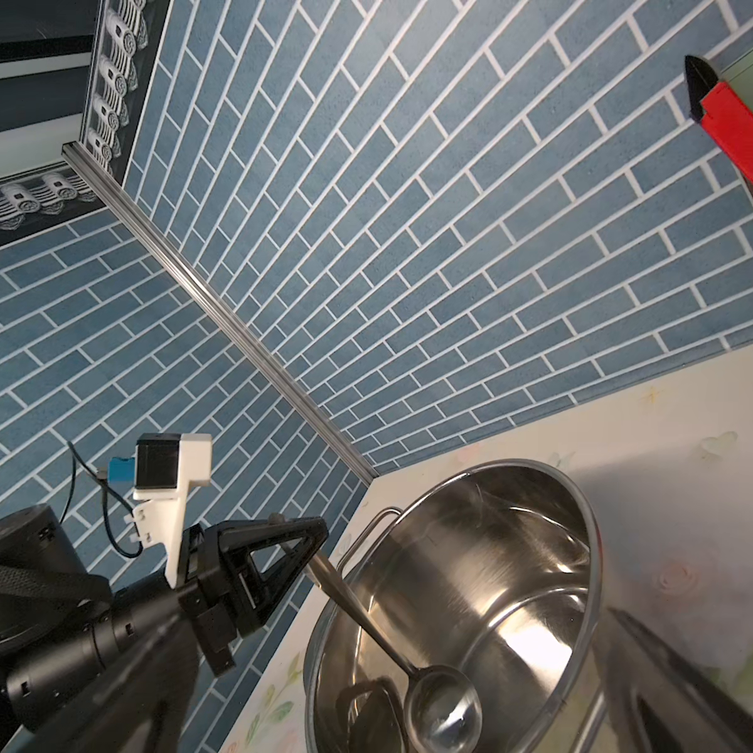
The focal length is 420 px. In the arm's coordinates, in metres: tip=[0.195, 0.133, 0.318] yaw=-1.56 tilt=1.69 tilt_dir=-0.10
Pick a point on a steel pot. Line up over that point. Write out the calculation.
Steel pot: pixel (475, 582)
Spot straight below the gripper: below the picture
Error right in the picture ≈ -0.082 m
Error up in the picture ≈ 0.305 m
Picture right, in the arm's axes = (cos(yaw), sin(yaw)) = (cos(-1.56), sin(-1.56)) = (0.011, -1.000)
Picture up, in the arm's axes = (-sin(yaw), cos(yaw)) = (1.000, 0.011)
Move = error right × picture right + error up × picture up = -0.082 × (0.011, -1.000) + 0.305 × (1.000, 0.011) = (0.304, 0.085) m
New position = tip + move = (0.195, 0.133) + (0.304, 0.085) = (0.499, 0.218) m
Length of the move = √(0.304² + 0.085²) = 0.316 m
Lined up before moving (within 0.02 m)? 0.316 ≥ 0.02, so no
